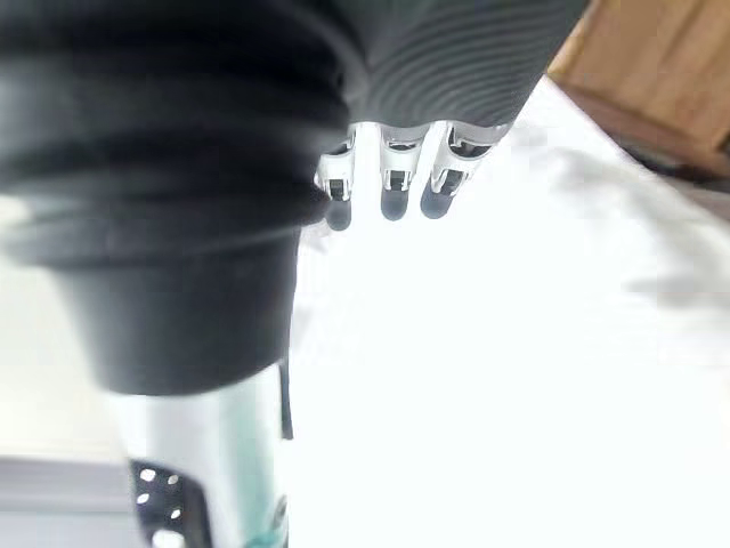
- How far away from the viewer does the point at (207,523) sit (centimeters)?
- Approx. 6.2 centimeters.
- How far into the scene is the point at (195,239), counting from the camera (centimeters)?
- Approx. 4.8 centimeters.
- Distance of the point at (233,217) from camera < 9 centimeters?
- Yep.
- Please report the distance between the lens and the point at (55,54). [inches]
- Approx. 1.7 inches.
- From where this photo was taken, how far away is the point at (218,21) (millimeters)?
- Approx. 47 millimeters.
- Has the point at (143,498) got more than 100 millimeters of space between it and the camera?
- Nope.
